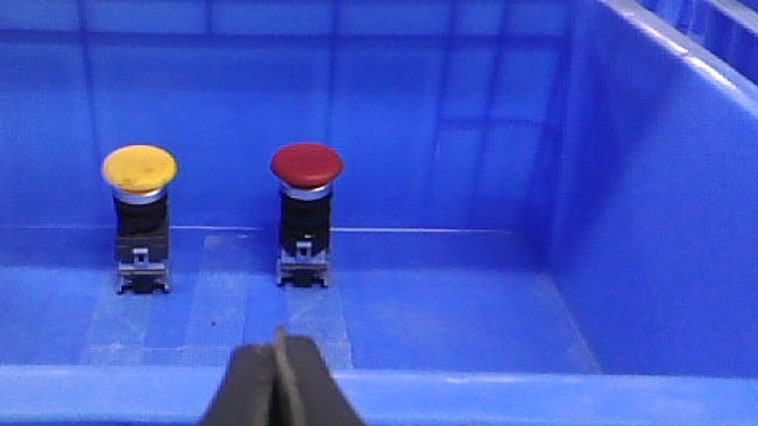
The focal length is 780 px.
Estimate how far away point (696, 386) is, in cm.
17.5
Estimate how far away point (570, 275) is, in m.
0.416
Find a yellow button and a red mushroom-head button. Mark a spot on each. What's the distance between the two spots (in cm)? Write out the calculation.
Yellow button: at (134, 168), depth: about 39.9 cm
Red mushroom-head button: at (305, 165), depth: about 40.7 cm
Difference across the image: about 8.8 cm
Depth difference = 40.7 - 39.9 = 0.8 cm
Straight-line distance = sqrt(difference across the image^2 + depth difference^2) = sqrt(8.8^2 + 0.8^2) = 8.8 cm
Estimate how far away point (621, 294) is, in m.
0.362
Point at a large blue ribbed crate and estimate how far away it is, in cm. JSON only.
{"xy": [543, 319], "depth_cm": 41.1}
